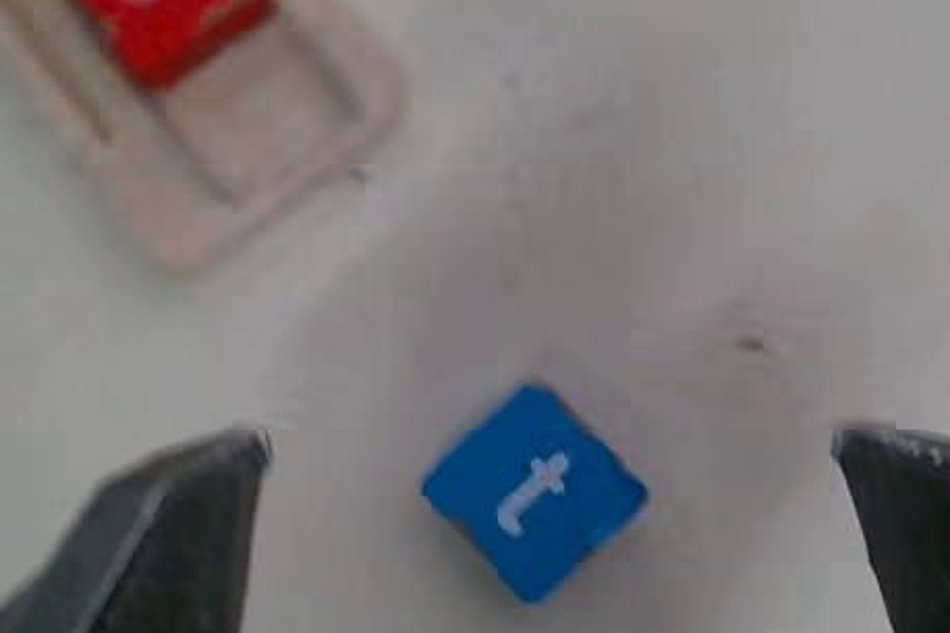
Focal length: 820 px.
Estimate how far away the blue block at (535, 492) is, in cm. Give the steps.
Real size ≈ 2.8 cm
Edges: (476, 430), (593, 554)
Size in pixels = √((593 - 476)² + (554 - 430)²) = 170 px
Distance from the camera = focal length · real size / size in pixels = 820 · 2.8 / 170 = 13.5 cm
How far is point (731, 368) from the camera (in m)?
0.165
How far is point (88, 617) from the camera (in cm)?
6.1
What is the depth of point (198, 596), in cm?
7.7
